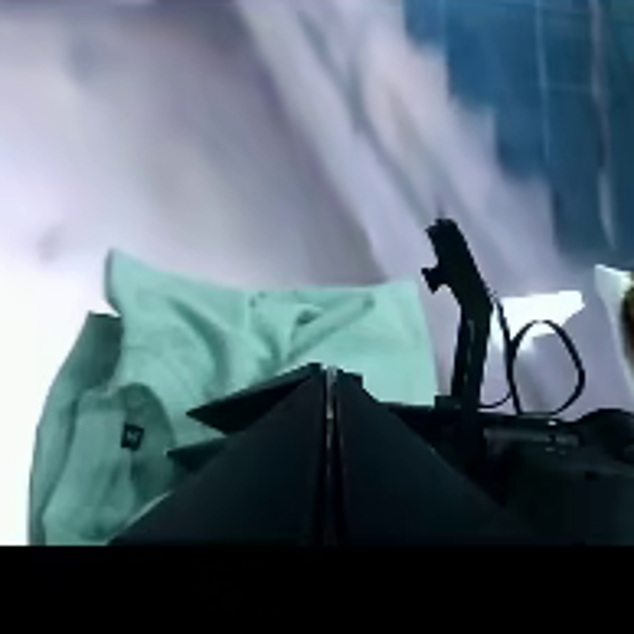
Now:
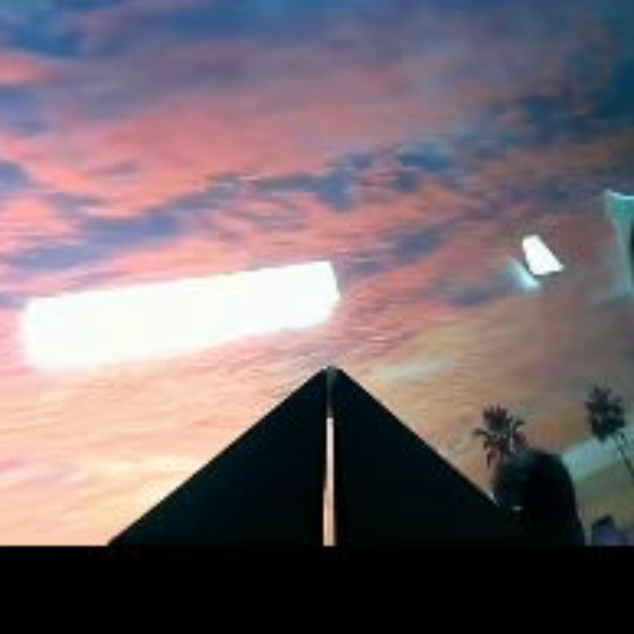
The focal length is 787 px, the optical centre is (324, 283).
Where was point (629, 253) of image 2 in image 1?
[619, 327]
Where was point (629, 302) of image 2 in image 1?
[618, 375]
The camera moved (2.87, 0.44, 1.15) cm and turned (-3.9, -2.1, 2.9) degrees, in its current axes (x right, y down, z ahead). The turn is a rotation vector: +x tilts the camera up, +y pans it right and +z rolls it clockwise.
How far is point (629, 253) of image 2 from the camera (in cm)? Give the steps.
Same point in image 1: (619, 327)
Lens distortion: small
Without the rotation = (619, 327) rotated by (3.9, 2.1, -2.9) degrees = (653, 258)
Shift in x = 653 - 629 = 24 px
Pixels from centre = 653 - 324 = 329 px
Depth = (focal length × move right - pixels from centre × move ahead) / shift = (787 × 2.87 - 329 × 1.15) / 24 = (2258.69 - 378.35) / 24 = 1880.34 / 24 = 78.3 cm
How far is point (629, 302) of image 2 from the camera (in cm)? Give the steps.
Same point in image 1: (618, 375)
Lens distortion: small
Without the rotation = (618, 375) rotated by (3.9, 2.1, -2.9) degrees = (653, 306)
Shift in x = 653 - 629 = 24 px
Pixels from centre = 653 - 324 = 329 px
Depth = (focal length × move right - pixels from centre × move ahead) / shift = (787 × 2.87 - 329 × 1.15) / 24 = (2258.69 - 378.35) / 24 = 1880.34 / 24 = 78.3 cm
